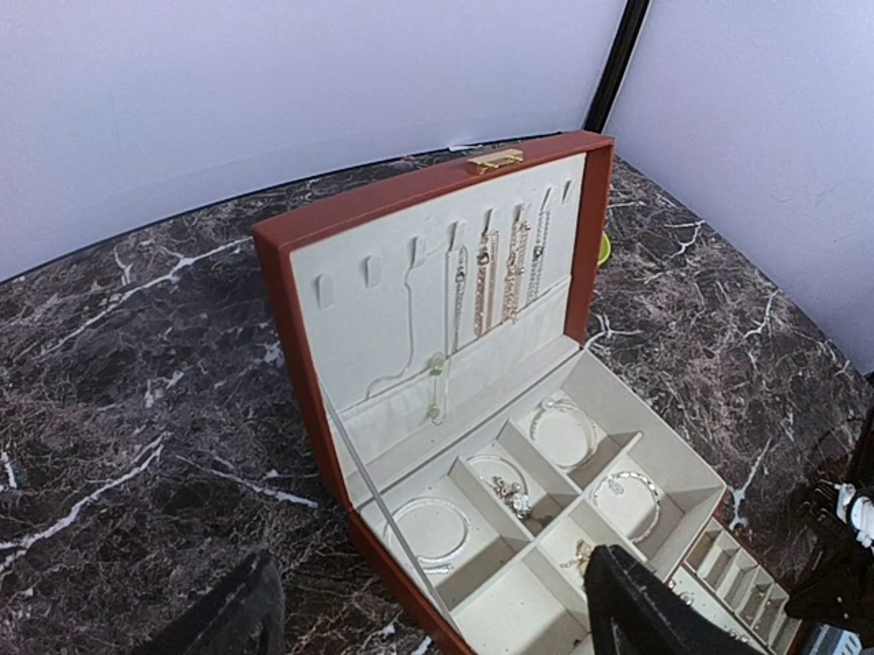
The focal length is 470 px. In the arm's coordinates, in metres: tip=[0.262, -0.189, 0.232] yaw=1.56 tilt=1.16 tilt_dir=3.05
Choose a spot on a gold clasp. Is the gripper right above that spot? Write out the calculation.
Gold clasp: at (481, 164)
Going straight down, the gripper lands at: (376, 641)
Gap right in the picture ≈ 0.023 m
Gap up in the picture ≈ 0.174 m
Picture right, in the arm's axes = (cos(yaw), sin(yaw)) = (cos(1.56), sin(1.56)) = (0.011, 1.000)
Picture up, in the arm's axes = (-sin(yaw), cos(yaw)) = (-1.000, 0.011)
Move = gap right · picture right + gap up · picture up = 0.023 · (0.011, 1.000) + 0.174 · (-1.000, 0.011) = (-0.174, 0.025) m
Goal = tip + move = (0.262, -0.189) + (-0.174, 0.025) = (0.088, -0.164) m
Length of the move = √((-0.174)² + 0.025²) = 0.176 m
Lined up (within 0.02 m)? 0.176 ≥ 0.02, so no
